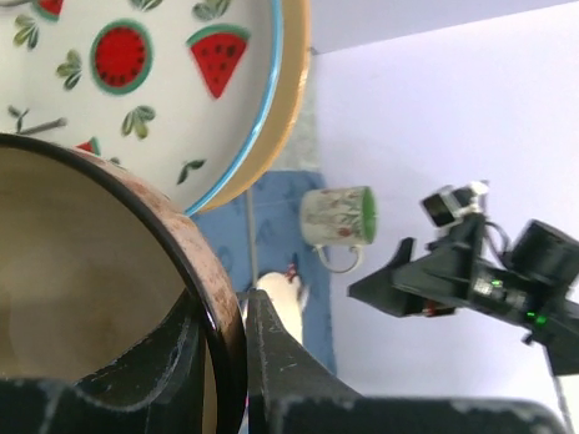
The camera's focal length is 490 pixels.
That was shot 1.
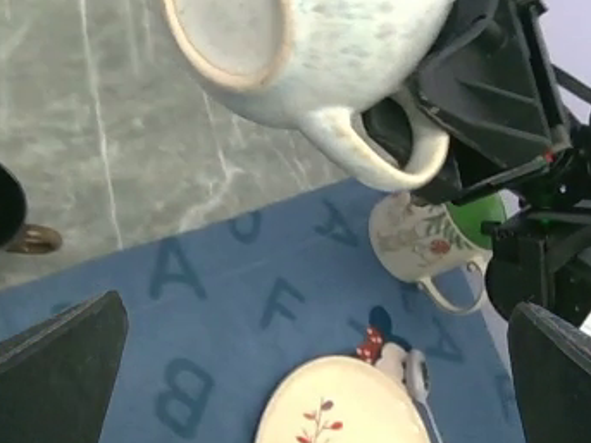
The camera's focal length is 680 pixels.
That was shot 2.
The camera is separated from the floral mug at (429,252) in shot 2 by 68.3 centimeters.
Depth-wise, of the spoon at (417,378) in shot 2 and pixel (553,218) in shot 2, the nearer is pixel (553,218) in shot 2.
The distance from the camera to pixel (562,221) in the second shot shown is 37.3 centimeters.
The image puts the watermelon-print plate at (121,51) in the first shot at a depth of 27.1 centimeters.
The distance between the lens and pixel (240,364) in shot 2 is 56.8 centimeters.
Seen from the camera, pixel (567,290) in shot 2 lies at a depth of 37.4 centimeters.
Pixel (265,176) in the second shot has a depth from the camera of 67.4 centimeters.
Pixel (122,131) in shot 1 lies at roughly 27.1 centimeters from the camera.
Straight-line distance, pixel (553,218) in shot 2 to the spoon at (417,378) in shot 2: 33.9 centimeters.
